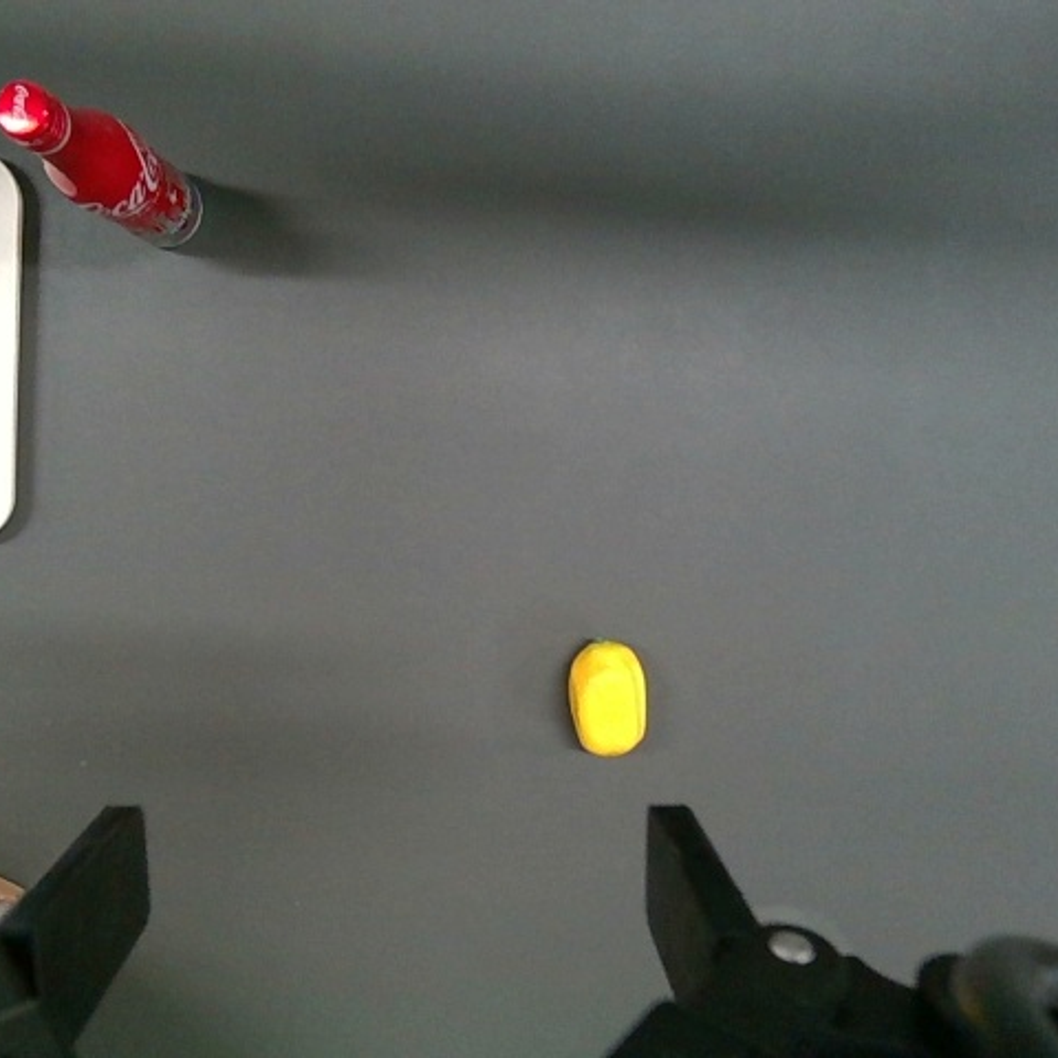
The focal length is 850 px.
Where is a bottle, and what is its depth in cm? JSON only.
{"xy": [122, 173], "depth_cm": 45.6}
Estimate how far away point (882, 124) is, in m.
0.558
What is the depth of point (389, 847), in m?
0.622
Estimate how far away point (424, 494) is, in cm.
59.1
